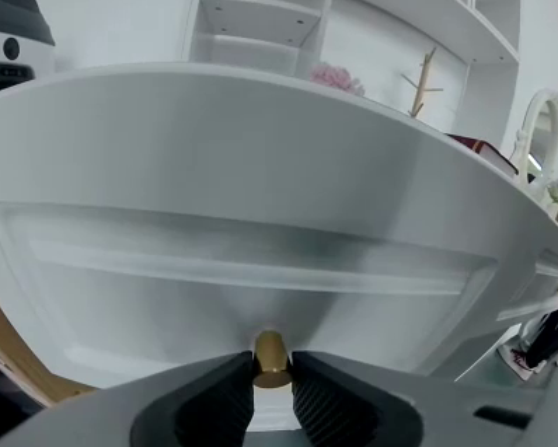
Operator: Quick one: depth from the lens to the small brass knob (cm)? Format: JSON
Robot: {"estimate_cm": 8.2}
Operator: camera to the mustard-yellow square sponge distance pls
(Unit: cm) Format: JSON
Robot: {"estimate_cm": null}
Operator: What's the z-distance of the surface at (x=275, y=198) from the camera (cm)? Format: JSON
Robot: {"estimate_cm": 7.0}
